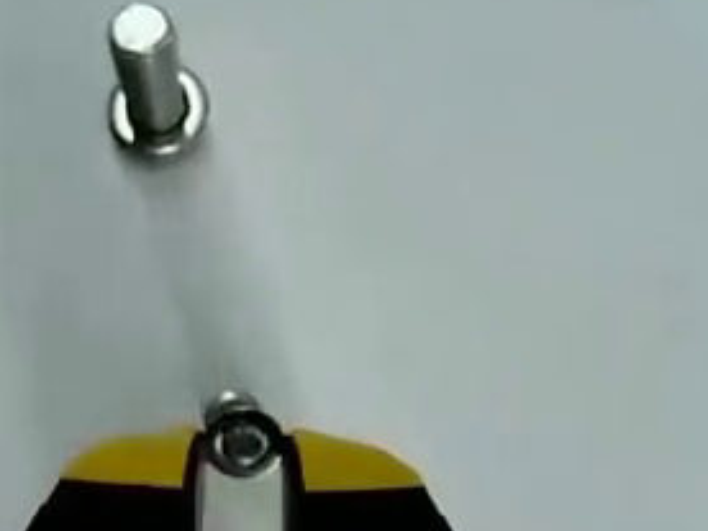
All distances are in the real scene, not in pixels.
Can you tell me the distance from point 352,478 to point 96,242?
5.12 inches

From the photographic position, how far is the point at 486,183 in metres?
0.219

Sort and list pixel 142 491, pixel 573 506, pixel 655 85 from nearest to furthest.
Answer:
1. pixel 142 491
2. pixel 573 506
3. pixel 655 85

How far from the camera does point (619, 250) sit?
0.232 metres

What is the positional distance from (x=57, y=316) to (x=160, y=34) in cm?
10.4

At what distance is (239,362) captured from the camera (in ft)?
0.596

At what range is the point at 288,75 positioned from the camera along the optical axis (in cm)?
20.6

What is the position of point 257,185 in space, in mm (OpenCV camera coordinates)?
(-35, -29, 194)

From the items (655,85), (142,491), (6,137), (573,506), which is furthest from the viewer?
(655,85)

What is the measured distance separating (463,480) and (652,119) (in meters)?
0.203

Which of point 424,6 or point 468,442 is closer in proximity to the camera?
point 468,442

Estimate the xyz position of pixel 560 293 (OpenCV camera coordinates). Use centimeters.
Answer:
(8.8, 1.3, 21.9)

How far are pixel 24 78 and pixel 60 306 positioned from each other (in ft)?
0.311

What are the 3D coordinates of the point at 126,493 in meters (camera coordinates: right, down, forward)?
(-0.034, 0.038, 0.077)

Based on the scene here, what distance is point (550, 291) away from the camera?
0.218m

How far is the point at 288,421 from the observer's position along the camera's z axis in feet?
0.598

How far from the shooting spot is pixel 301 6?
214 millimetres

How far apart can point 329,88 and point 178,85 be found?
73 millimetres

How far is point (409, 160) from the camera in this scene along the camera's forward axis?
21.2 cm

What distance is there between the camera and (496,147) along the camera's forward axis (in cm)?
22.4

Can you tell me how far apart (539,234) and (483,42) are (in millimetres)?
91

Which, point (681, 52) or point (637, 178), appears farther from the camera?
point (681, 52)

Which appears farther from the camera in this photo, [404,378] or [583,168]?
[583,168]
